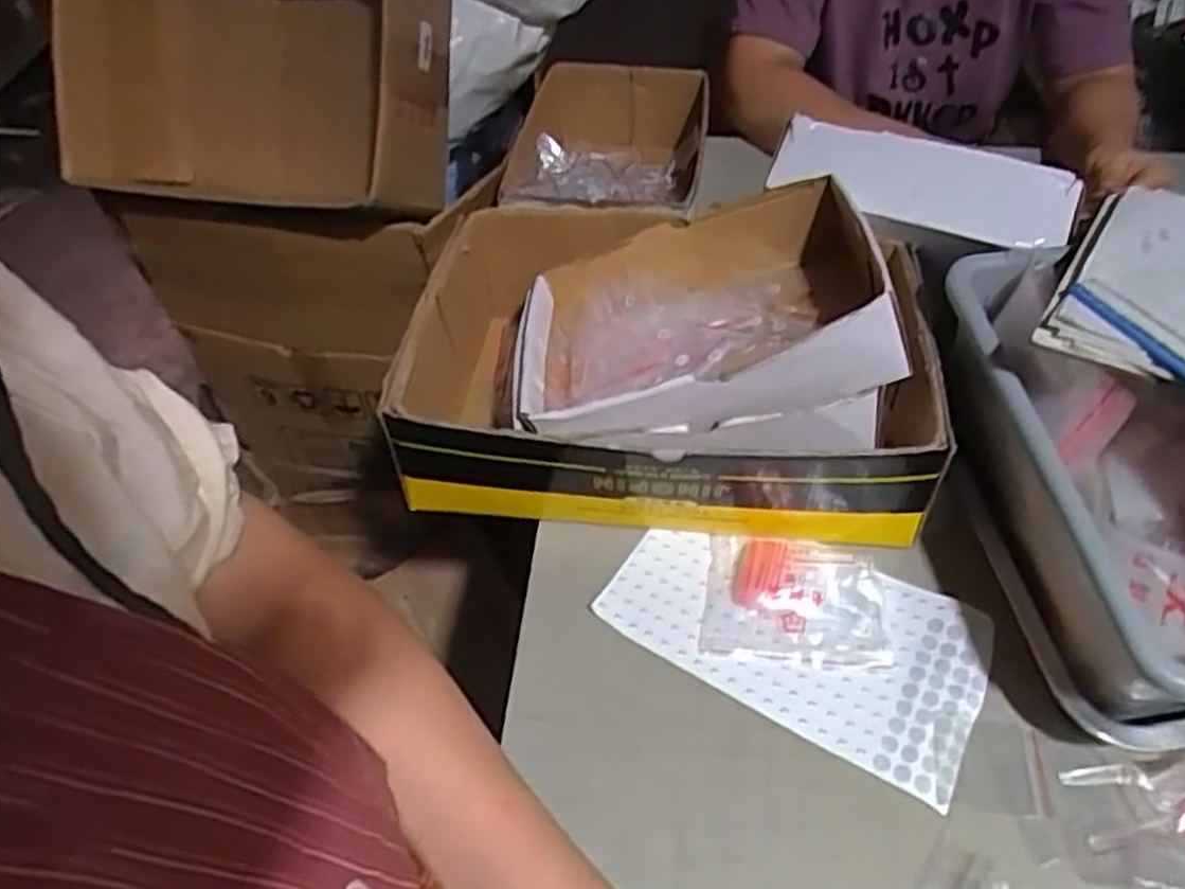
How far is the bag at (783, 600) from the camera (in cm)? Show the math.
Opposite edges: (701, 620), (891, 640)
Real size ≈ 12.1 cm
Apparent size = √((891 - 701)² + (640 - 620)²) = 191 px
Focal length ≈ 840 px
Depth = focal length × real size / apparent size = 840 × 12.1 / 191 = 53.2 cm
